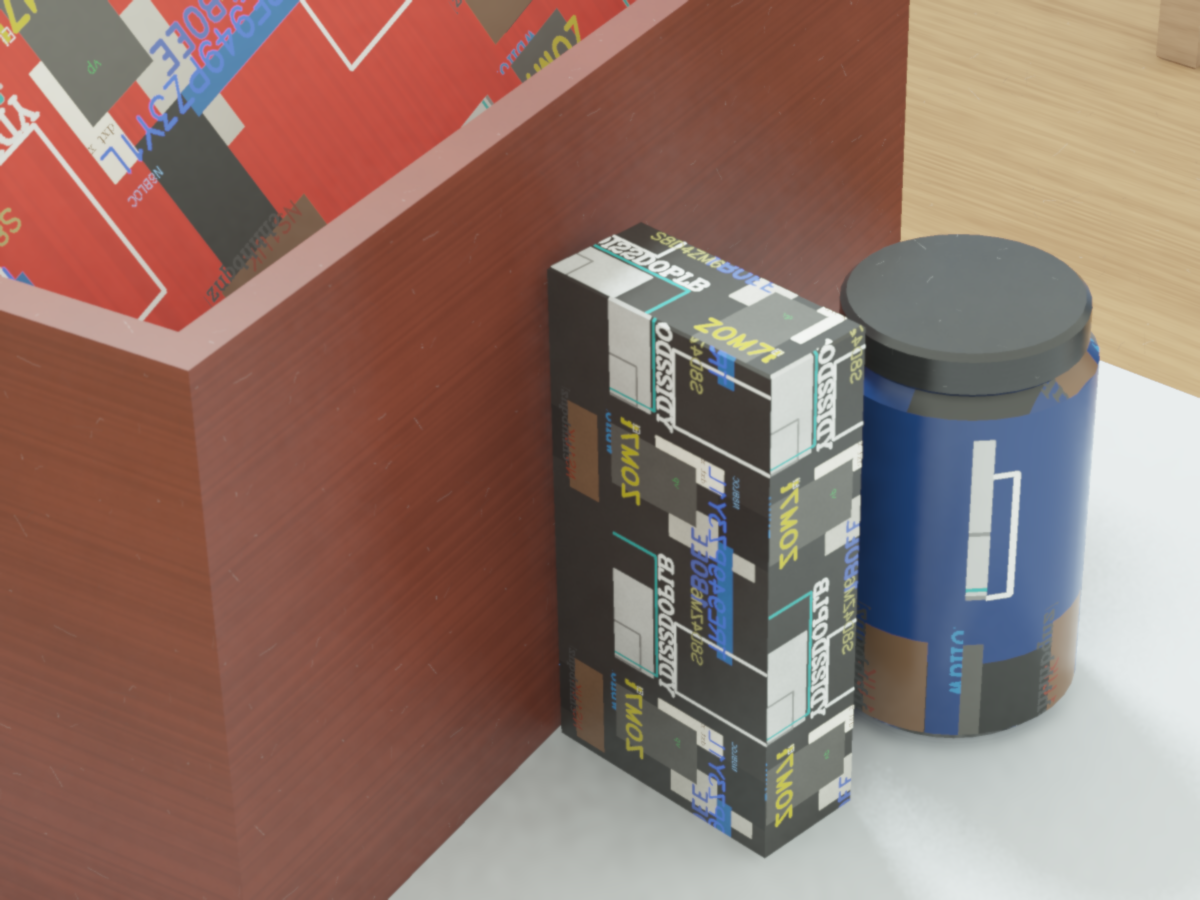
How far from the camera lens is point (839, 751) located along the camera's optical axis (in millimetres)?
964

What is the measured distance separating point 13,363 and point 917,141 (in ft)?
7.001

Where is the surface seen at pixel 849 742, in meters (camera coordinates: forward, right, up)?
(0.966, 0.076, -0.089)

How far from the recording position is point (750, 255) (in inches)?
41.04

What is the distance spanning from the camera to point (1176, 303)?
2.632 m

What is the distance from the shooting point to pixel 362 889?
930 millimetres

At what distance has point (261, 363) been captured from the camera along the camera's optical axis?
0.807m

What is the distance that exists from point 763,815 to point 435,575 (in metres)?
0.125

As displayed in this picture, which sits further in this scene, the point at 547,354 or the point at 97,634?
the point at 547,354

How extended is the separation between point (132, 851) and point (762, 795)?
0.189 m

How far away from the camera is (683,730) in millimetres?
961

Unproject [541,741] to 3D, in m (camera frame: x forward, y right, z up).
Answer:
(1.006, -0.019, -0.093)

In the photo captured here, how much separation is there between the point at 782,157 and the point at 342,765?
0.887ft

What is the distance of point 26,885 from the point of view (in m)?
0.925

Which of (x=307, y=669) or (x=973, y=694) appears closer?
(x=307, y=669)

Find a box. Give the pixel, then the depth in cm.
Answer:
(706, 531), 91.3 cm

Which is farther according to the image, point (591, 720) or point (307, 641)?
point (591, 720)

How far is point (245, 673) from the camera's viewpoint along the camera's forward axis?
33.11 inches
